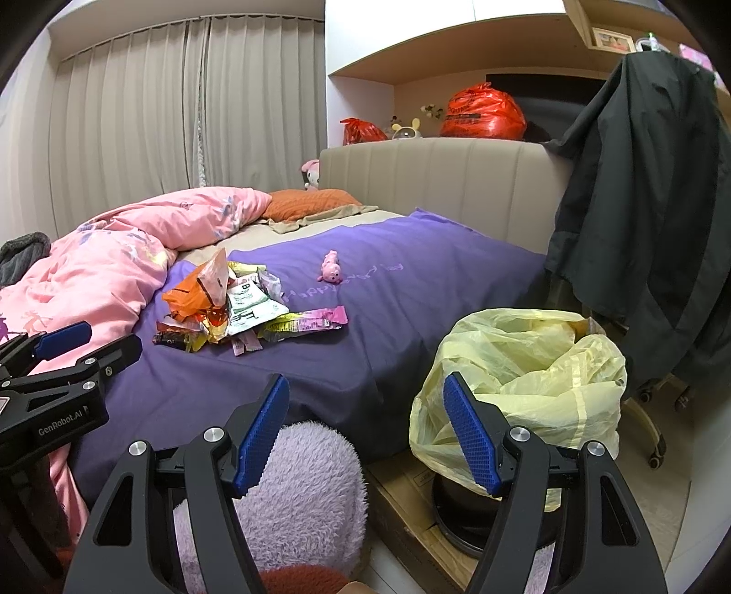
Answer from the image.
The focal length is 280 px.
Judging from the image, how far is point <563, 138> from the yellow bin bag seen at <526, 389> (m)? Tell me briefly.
Best guess: 0.695 m.
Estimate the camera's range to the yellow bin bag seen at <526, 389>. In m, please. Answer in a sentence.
That's 0.211 m.
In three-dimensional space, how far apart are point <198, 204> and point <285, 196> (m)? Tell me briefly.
Approximately 0.463 m.
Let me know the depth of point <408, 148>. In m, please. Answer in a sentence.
I'd estimate 1.025 m.
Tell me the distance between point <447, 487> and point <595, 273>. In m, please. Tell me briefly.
Straight line: 0.510 m.
